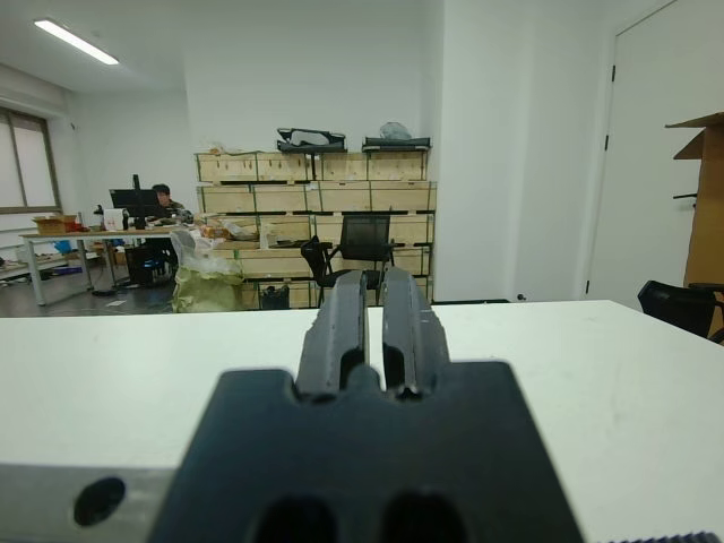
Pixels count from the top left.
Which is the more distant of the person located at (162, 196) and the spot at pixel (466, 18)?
The person located at (162, 196)
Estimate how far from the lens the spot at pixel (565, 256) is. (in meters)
2.80 m
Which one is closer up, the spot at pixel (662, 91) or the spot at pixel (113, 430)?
The spot at pixel (113, 430)
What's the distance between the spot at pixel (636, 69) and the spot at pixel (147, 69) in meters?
5.29 m
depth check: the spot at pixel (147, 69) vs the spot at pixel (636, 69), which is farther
The spot at pixel (147, 69)
